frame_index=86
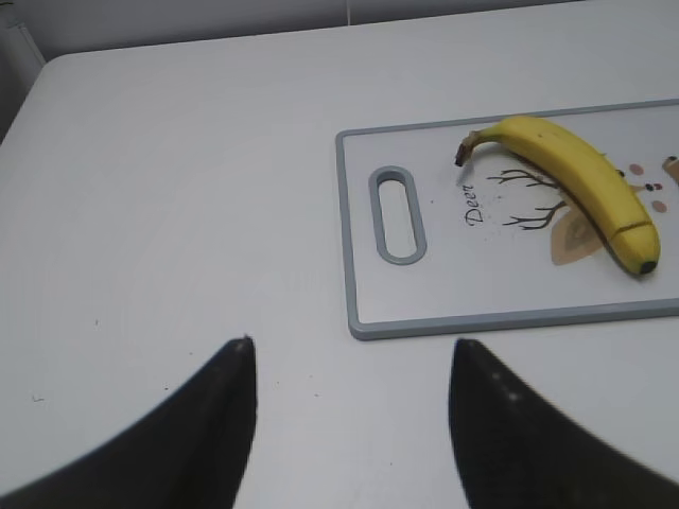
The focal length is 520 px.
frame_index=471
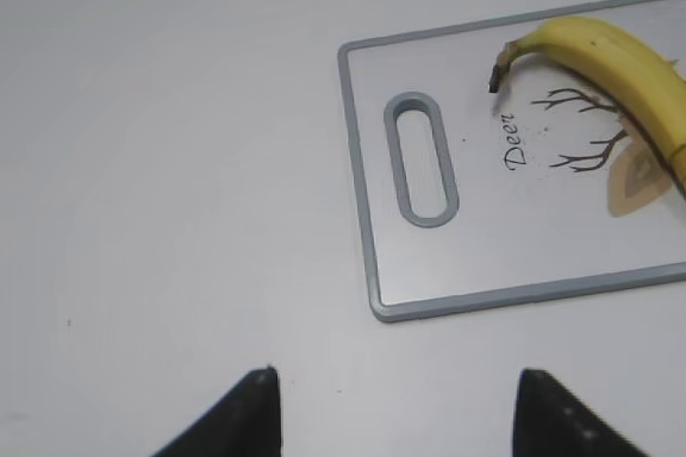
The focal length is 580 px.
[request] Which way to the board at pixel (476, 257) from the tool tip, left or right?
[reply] Right
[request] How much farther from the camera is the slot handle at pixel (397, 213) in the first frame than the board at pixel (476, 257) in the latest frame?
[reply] 0.078 m
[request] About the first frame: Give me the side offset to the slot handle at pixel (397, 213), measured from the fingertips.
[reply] 0.043 m right
